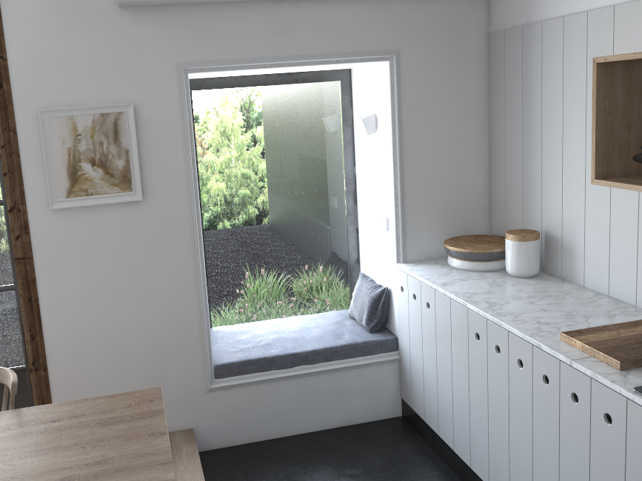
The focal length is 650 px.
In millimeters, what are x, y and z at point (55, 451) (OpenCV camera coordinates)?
(-736, 588, 1788)

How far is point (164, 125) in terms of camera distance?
10.2 feet

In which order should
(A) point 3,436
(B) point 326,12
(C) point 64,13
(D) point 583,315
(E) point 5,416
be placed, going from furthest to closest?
1. (B) point 326,12
2. (C) point 64,13
3. (D) point 583,315
4. (E) point 5,416
5. (A) point 3,436

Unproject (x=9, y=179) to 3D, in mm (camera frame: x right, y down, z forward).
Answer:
(-1455, -284, 2941)

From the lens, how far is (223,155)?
12.5 feet

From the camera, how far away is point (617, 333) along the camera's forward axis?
2409 millimetres

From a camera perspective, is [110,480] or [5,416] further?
[5,416]

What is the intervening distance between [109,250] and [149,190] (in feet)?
1.16

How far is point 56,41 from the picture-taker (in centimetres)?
289

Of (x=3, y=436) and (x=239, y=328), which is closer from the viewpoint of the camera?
(x=3, y=436)

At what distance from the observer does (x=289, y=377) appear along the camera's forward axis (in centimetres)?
355

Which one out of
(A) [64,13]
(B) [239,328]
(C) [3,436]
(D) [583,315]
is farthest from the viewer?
(B) [239,328]

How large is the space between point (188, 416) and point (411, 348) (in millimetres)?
1227

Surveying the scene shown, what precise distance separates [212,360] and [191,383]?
0.16 metres

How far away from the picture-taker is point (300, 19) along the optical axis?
10.5ft

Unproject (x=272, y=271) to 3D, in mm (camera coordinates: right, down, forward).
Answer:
(-298, 194, 4043)

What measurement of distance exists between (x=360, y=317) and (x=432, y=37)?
5.27ft

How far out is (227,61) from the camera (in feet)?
10.3

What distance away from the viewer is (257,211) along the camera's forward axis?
3.94 metres

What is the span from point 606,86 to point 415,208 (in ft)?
4.40

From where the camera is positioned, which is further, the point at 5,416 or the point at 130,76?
the point at 130,76

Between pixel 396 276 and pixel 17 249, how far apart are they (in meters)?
1.95

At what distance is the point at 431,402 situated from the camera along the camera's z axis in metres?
3.38
